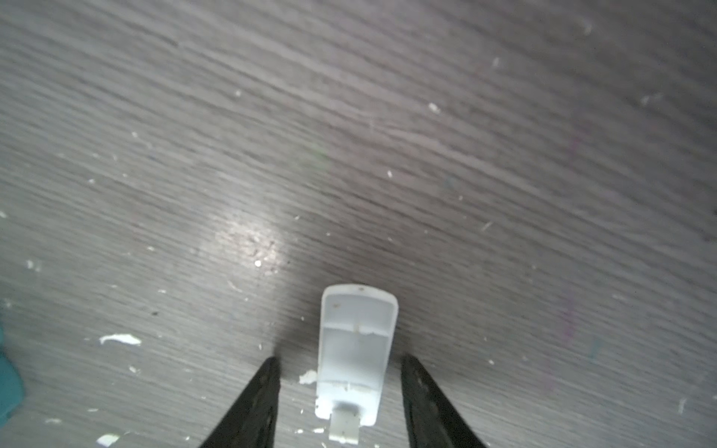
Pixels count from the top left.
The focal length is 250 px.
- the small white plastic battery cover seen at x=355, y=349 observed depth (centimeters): 8.7
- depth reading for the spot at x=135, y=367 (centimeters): 10.1
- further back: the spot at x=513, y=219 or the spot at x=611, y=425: spot at x=611, y=425
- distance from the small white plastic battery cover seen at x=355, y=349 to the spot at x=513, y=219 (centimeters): 6.4
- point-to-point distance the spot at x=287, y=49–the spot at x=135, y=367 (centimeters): 12.4
